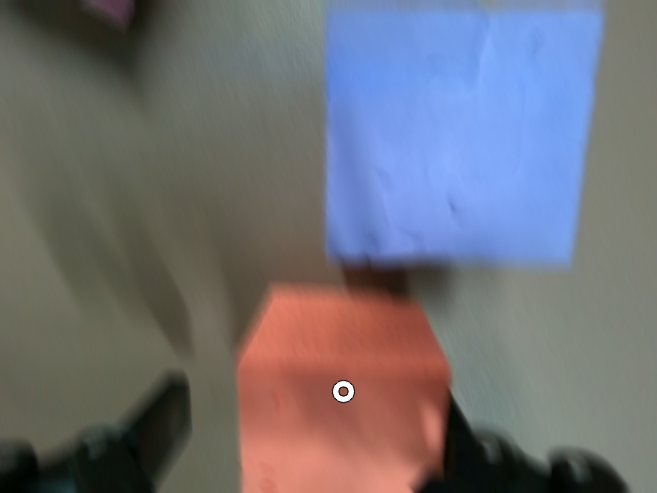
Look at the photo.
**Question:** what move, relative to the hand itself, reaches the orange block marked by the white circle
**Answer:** The fingertips need to go 14 mm to the right, 28 mm up and 52 mm back.

